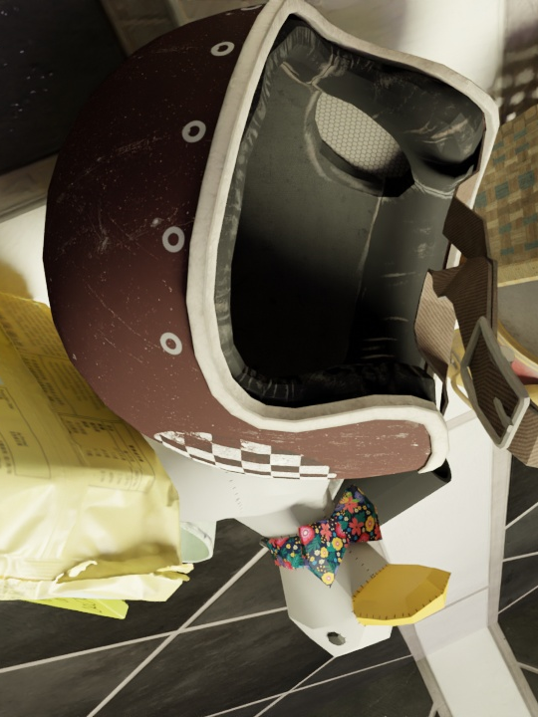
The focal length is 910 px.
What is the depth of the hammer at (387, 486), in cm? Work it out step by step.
Opposite edges: (445, 297), (266, 537)
Actual span parallel to the image plane ≈ 23.4 cm
Span in pixels = sqrt((445 - 266)^2 + (537 - 297)^2) = 299 px
Distance = focal length * actual span / span in pixels = 910 * 23.4 / 299 = 71.2 cm
